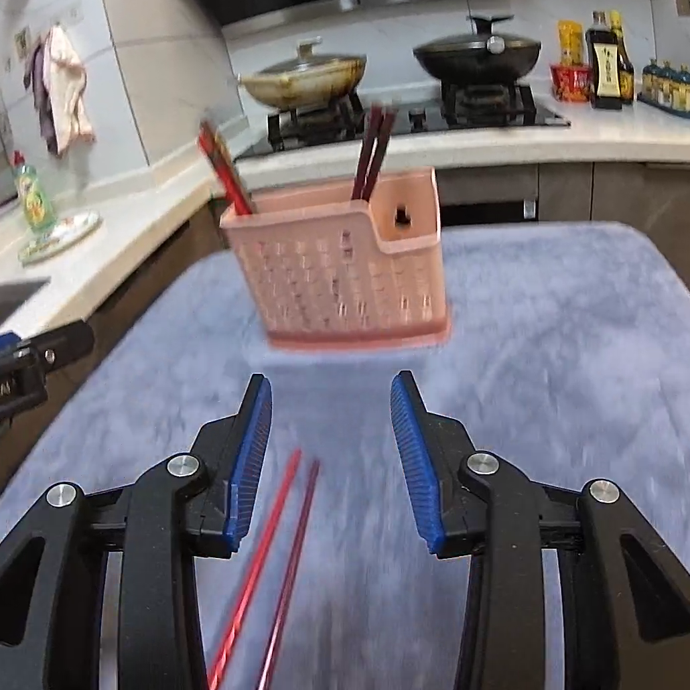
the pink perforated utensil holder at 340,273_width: 0.176 m.
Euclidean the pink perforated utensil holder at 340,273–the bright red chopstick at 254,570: 0.240 m.
